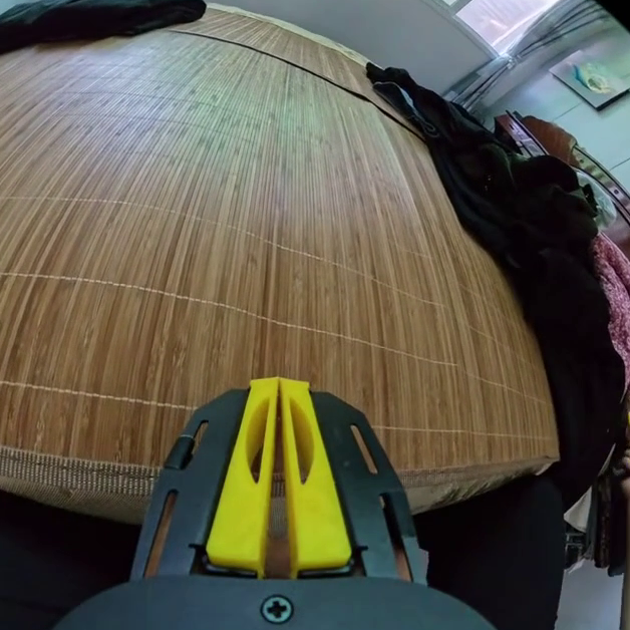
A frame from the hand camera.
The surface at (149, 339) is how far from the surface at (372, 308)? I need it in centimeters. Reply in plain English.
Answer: A string stretched from the surface at (372, 308) to the surface at (149, 339) would measure 19.9 centimeters.
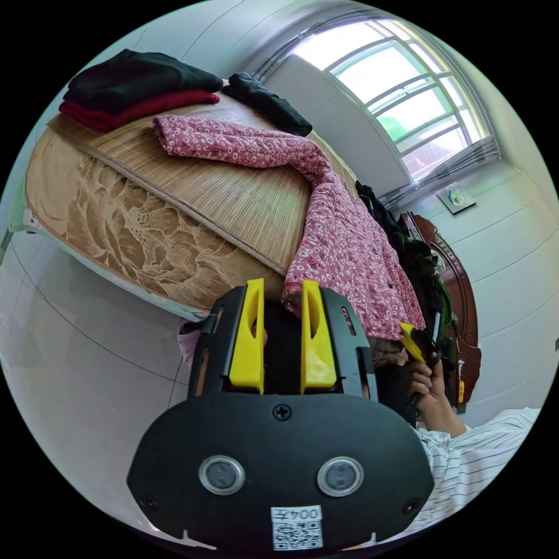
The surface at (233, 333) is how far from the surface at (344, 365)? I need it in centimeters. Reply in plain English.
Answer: A string stretched from the surface at (344, 365) to the surface at (233, 333) would measure 5.5 centimeters.
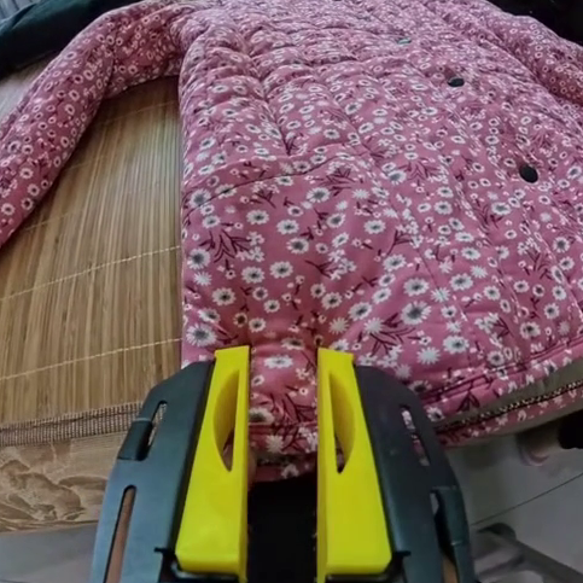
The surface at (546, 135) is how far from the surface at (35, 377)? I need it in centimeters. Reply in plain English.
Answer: A string stretched from the surface at (35, 377) to the surface at (546, 135) would measure 47.7 centimeters.
